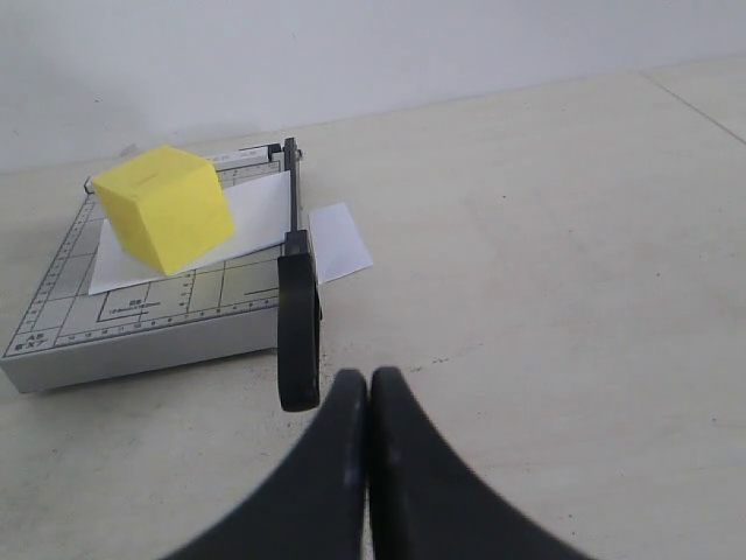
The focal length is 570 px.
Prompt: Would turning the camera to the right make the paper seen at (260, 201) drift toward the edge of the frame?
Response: Yes.

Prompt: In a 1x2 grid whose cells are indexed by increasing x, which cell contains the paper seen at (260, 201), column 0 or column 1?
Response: Column 0.

